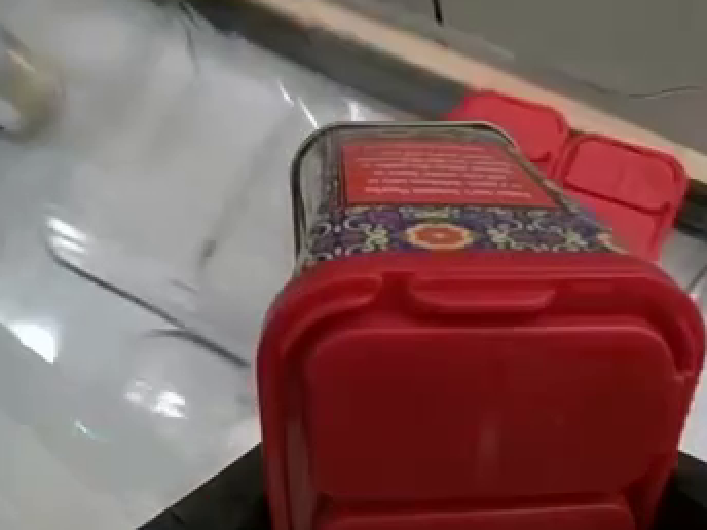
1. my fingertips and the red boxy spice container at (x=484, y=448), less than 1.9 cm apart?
no
